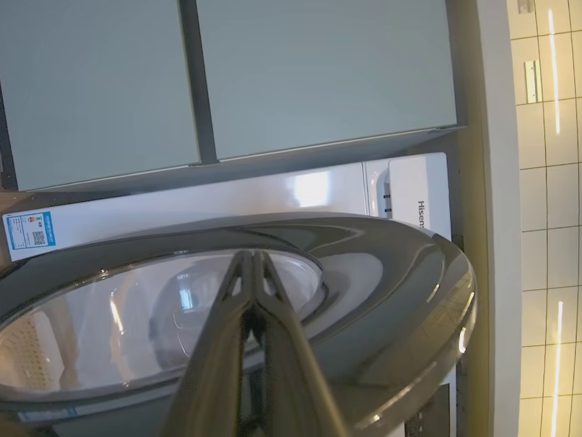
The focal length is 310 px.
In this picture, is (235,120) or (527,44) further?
(527,44)

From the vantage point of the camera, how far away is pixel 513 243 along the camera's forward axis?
46.8 centimetres

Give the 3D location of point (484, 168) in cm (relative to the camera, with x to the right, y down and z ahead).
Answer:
(27.6, -7.2, 47.0)

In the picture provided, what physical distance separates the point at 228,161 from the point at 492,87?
0.399 meters

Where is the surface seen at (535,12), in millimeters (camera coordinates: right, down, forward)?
(679, -573, 881)

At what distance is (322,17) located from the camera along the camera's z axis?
466 mm

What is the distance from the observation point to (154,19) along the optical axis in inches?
18.93

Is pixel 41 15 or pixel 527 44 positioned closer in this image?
pixel 41 15

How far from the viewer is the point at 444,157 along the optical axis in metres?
0.487

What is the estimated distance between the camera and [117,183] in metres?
0.538

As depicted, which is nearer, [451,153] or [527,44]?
[451,153]

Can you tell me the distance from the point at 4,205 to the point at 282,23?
0.660 metres

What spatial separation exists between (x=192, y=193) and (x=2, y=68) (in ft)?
1.557

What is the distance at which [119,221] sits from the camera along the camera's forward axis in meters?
0.519

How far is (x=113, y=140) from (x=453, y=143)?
1.885 ft

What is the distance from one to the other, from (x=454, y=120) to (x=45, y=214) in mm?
737

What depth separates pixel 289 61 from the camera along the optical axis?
477mm

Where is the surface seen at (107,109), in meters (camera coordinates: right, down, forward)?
(-0.328, -0.196, 0.500)

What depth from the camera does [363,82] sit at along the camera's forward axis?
1.554 feet

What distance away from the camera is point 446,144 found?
51.9 centimetres

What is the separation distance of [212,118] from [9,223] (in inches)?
19.00
